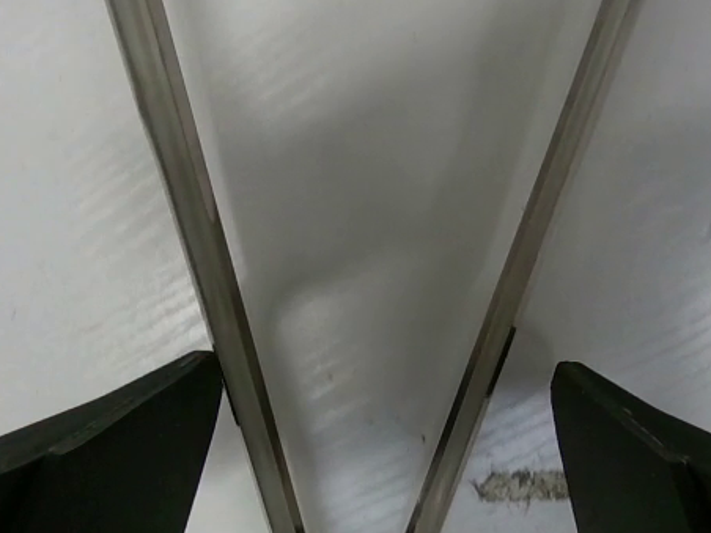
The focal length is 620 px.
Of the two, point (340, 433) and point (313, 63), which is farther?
point (340, 433)

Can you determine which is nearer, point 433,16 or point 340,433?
point 433,16

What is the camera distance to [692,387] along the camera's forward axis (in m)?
0.15

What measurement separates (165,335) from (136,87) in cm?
5.9

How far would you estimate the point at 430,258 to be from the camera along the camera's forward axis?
14.7 cm

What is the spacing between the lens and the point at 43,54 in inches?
5.71

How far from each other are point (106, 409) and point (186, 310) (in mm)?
50

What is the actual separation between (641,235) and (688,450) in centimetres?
7.0

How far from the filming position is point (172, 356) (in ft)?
0.52

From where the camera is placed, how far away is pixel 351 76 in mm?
139

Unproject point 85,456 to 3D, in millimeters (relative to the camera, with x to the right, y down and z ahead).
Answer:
(-40, 28, 94)

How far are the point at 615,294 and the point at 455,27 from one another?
7.2cm

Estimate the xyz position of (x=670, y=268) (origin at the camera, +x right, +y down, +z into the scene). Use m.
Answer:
(0.075, 0.000, 0.142)

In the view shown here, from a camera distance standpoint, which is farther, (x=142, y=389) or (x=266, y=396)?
(x=266, y=396)

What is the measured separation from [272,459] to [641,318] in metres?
0.10

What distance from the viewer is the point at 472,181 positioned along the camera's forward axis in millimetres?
142

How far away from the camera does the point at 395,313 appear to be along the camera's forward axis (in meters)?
0.15

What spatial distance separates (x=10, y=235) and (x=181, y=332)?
0.05 m

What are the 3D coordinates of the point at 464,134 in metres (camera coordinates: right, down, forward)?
(0.025, -0.030, 0.140)

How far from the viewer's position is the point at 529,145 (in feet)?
0.46

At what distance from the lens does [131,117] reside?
14.6 cm
